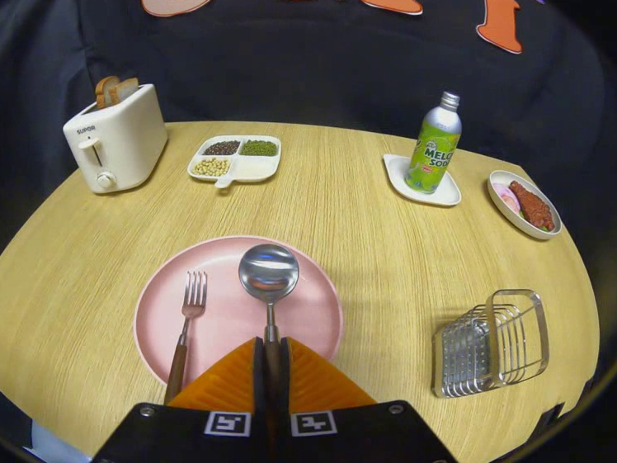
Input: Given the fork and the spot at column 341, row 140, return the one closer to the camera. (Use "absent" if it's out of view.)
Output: The fork is the nearer one.
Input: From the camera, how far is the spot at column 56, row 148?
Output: About 58.1 centimetres from the camera.
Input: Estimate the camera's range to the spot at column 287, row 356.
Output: Roughly 11.5 centimetres.
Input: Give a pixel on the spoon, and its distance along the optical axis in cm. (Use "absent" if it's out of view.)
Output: column 270, row 287, 16.7 centimetres
